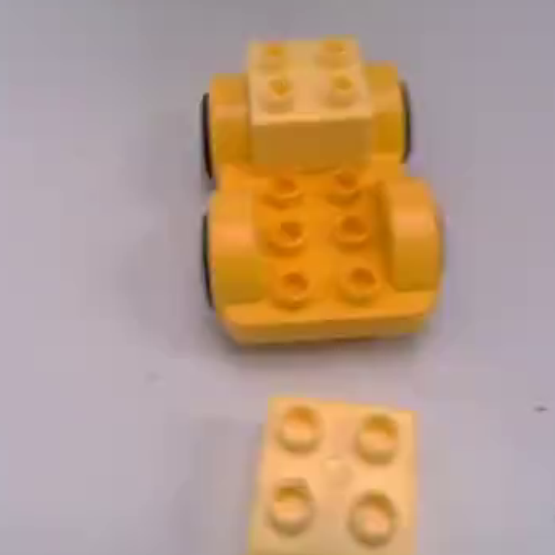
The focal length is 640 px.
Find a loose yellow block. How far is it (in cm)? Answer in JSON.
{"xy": [331, 529], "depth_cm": 12.3}
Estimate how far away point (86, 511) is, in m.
0.148
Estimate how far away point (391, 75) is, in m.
0.179
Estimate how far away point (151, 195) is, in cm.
20.3
